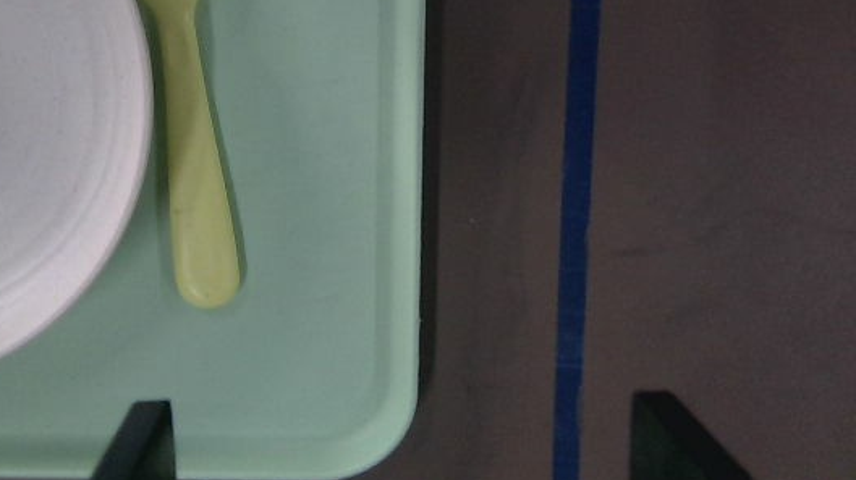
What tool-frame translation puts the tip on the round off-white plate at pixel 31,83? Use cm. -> 11.8 cm left, 6.8 cm up and 10.1 cm forward to reach the round off-white plate at pixel 31,83.
